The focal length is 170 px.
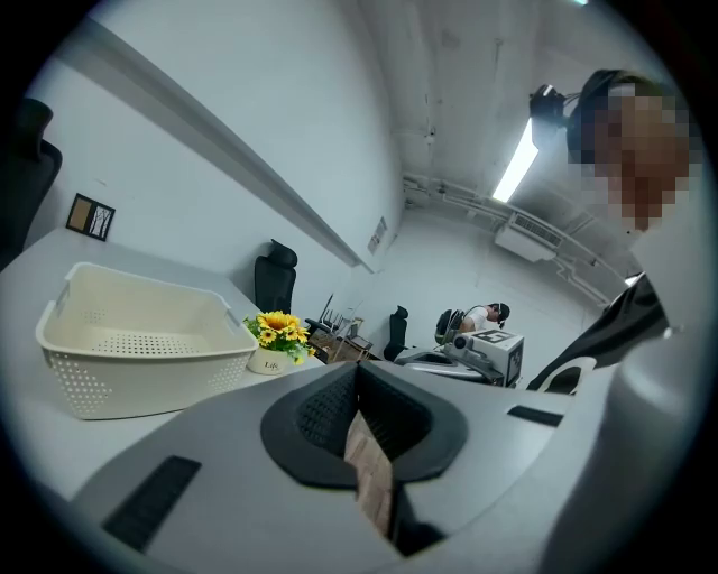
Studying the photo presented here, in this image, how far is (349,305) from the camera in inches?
117.03

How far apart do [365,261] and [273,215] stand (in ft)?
5.23

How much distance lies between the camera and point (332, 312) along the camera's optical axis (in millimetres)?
2584

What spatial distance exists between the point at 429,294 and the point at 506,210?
6.050 feet

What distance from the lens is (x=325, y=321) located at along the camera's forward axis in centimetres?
227.5

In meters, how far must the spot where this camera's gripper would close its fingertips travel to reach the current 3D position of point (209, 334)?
0.48

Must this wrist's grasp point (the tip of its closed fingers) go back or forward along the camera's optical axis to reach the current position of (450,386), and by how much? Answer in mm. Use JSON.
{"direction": "back", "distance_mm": 42}

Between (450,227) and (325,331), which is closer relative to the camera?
(325,331)

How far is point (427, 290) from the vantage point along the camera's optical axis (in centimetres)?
275.8

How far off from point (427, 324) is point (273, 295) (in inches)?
94.87

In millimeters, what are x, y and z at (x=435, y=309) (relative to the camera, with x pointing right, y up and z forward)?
(1316, -438, 2666)

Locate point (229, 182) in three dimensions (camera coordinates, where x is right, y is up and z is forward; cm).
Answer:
(-72.5, 58.0, 74.0)

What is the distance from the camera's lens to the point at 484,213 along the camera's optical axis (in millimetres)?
2178

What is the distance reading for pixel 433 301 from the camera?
2.70 meters

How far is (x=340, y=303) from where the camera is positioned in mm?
2730

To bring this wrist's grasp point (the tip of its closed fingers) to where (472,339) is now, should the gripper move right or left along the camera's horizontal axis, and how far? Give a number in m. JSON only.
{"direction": "right", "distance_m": 0.154}

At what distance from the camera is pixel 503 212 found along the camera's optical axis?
200.5 centimetres

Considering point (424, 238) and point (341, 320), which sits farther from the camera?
point (424, 238)

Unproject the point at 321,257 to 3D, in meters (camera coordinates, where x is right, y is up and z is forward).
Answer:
(-0.394, 0.295, 1.831)

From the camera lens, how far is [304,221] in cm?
139.6

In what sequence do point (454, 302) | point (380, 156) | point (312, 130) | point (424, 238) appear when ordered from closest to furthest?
point (312, 130) → point (380, 156) → point (454, 302) → point (424, 238)

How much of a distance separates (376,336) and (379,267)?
1261 mm

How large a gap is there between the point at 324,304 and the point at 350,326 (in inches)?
18.94

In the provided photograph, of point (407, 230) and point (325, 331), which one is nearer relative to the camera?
point (325, 331)

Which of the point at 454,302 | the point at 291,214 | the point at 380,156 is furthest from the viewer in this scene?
the point at 454,302

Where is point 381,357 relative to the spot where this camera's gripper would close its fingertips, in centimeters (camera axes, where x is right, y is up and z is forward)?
(42.3, -122.2, 268.0)

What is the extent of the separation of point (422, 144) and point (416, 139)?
0.09m
